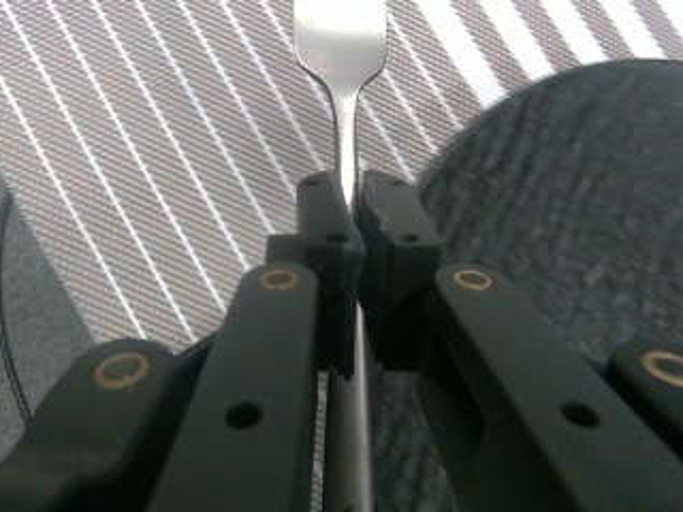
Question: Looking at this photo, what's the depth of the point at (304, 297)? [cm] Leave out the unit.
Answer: 7.5

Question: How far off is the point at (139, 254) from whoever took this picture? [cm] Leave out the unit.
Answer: 14.2

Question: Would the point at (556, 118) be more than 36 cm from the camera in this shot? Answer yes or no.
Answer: No.

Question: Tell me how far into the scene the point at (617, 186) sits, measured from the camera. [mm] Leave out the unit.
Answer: 157

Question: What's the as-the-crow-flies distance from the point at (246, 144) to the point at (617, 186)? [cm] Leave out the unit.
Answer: 12.4

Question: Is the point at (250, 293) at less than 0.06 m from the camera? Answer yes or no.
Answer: No.

